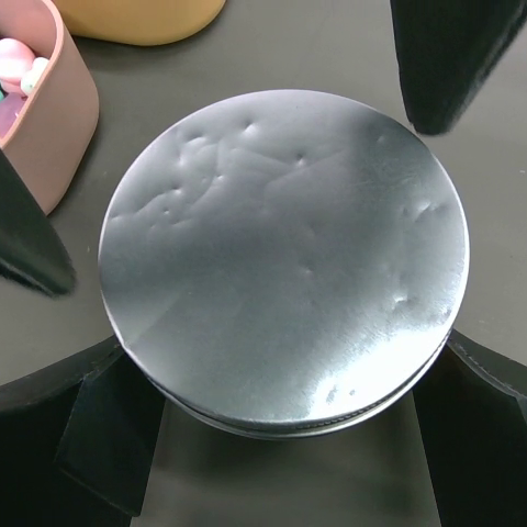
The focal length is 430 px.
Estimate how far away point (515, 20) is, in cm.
7.8
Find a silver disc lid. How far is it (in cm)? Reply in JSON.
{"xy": [283, 244], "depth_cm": 9.1}
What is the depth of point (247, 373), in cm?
8.2
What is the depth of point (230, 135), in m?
0.103
